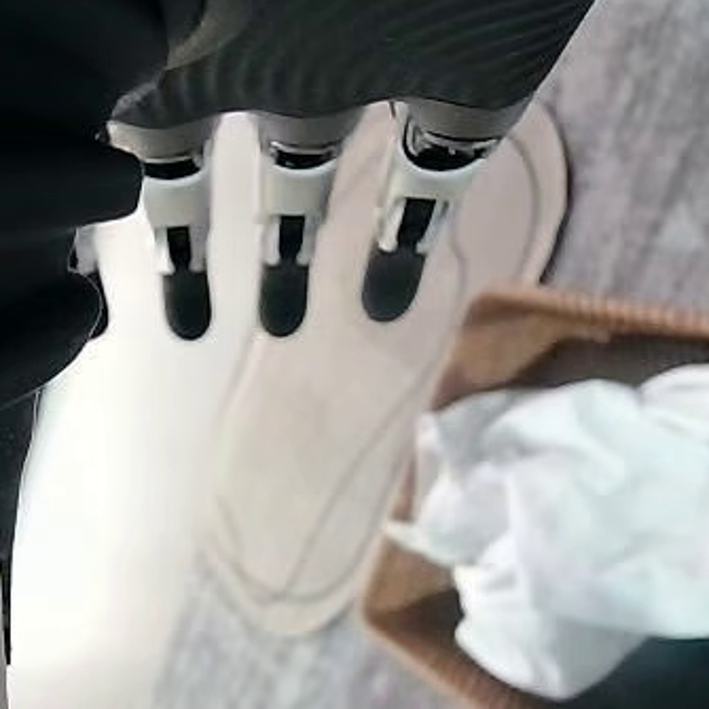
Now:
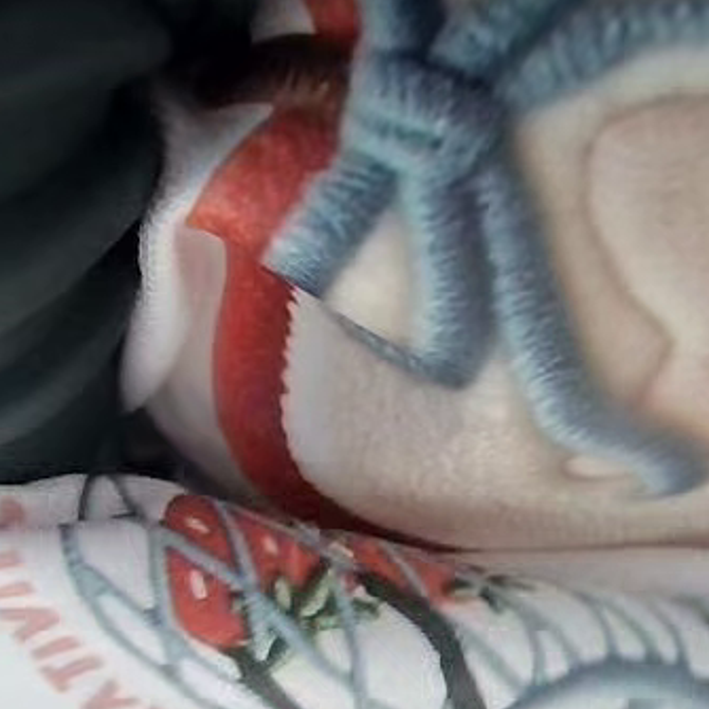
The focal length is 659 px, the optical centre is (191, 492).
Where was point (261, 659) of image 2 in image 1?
moved
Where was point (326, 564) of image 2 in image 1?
moved
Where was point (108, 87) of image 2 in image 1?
moved
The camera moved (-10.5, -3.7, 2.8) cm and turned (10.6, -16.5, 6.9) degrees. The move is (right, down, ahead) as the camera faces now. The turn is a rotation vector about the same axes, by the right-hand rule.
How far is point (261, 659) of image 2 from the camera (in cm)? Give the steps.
Match in image 1: it moved, so can't triangulate
Depth ≈ 6.8 cm
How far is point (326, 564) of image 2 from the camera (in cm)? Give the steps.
Match in image 1: it moved, so can't triangulate
Depth ≈ 6.9 cm
